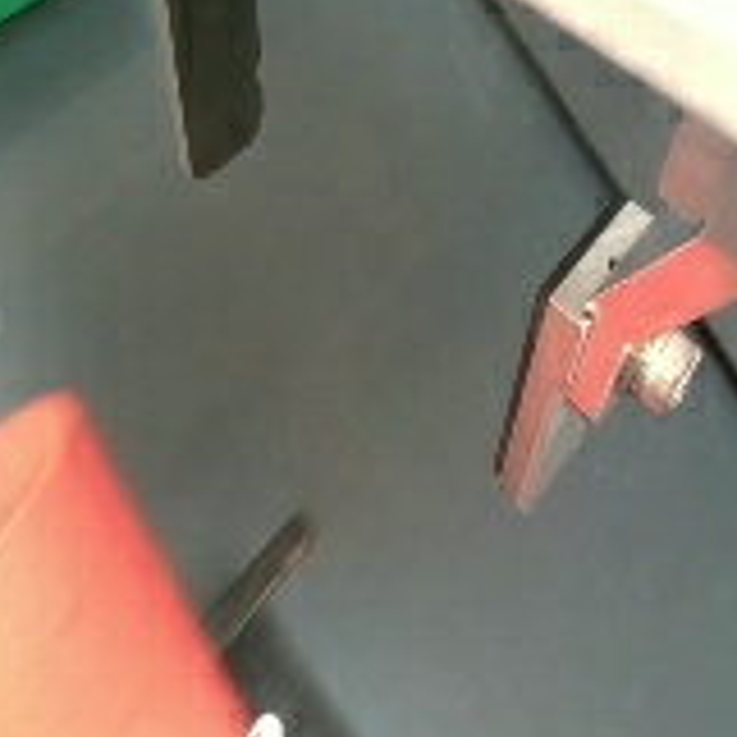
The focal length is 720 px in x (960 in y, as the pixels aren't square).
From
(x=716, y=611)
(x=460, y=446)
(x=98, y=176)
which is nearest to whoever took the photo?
(x=98, y=176)

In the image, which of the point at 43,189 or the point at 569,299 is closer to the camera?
the point at 569,299

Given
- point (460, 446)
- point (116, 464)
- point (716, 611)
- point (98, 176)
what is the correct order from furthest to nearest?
point (716, 611)
point (460, 446)
point (98, 176)
point (116, 464)

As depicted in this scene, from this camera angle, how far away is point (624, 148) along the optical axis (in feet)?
1.04

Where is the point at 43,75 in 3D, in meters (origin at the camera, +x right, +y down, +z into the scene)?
(-0.115, -0.078, 0.248)

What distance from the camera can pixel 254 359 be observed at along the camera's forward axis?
24.7cm

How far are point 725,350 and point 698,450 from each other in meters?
0.04

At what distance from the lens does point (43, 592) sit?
9.9cm

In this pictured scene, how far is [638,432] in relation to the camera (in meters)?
0.30

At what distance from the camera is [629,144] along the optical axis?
0.32 meters

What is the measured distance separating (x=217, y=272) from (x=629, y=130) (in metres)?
0.18

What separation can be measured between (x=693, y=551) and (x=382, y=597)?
13.6 cm

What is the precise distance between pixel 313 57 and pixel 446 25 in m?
0.07

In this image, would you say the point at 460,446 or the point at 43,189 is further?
the point at 460,446

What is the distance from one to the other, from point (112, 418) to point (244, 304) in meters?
0.06

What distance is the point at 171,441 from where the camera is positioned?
22.9cm

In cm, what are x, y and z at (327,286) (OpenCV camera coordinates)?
(-1.5, -2.3, 26.5)

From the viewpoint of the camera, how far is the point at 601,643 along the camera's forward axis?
0.873 feet

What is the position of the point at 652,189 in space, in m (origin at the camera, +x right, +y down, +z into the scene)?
(0.122, -0.057, 0.317)

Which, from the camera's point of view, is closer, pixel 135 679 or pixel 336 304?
pixel 135 679

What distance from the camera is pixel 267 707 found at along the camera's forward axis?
0.21 m

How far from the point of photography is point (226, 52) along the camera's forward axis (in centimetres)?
15.1
